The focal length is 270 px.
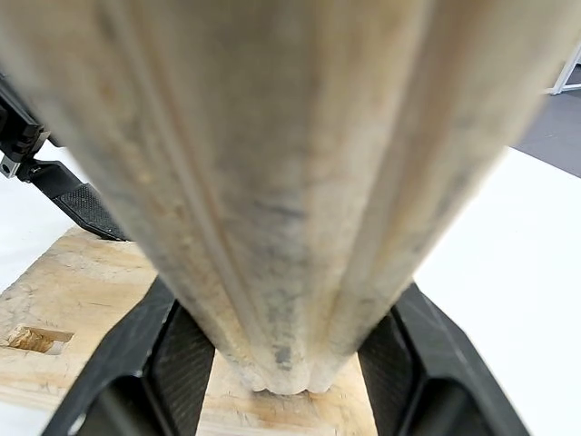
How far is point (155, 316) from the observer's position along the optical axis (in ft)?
0.199

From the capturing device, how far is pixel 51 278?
18.0 centimetres

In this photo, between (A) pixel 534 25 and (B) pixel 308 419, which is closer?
(A) pixel 534 25

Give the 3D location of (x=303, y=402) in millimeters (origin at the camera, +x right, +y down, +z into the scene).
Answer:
(6, 62, 102)

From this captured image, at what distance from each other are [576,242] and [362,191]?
25.9 centimetres

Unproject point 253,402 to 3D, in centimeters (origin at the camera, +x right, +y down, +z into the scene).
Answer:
(-1.3, 6.3, 10.5)

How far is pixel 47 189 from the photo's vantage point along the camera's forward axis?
192 millimetres

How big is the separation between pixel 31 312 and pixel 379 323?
7.70 inches

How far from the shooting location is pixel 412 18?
0.093ft

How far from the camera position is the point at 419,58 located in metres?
0.030

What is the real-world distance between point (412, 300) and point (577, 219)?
0.258 meters

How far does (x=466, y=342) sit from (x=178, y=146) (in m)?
0.065

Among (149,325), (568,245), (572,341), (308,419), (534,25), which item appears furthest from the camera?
(568,245)

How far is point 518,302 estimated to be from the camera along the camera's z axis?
170mm

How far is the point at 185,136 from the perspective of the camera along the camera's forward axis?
1.38 inches

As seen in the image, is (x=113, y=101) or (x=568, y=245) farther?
(x=568, y=245)

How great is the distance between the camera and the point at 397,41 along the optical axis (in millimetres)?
29

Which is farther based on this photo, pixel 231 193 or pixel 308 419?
pixel 308 419

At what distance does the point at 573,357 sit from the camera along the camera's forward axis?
143 millimetres

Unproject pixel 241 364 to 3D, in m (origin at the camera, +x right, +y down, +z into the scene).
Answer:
(-0.013, 0.037, 0.080)

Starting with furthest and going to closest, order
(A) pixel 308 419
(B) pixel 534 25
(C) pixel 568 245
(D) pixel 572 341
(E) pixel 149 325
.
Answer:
(C) pixel 568 245, (D) pixel 572 341, (A) pixel 308 419, (E) pixel 149 325, (B) pixel 534 25

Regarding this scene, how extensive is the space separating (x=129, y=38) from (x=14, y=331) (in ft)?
0.626

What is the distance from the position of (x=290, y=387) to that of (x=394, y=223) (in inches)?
2.79
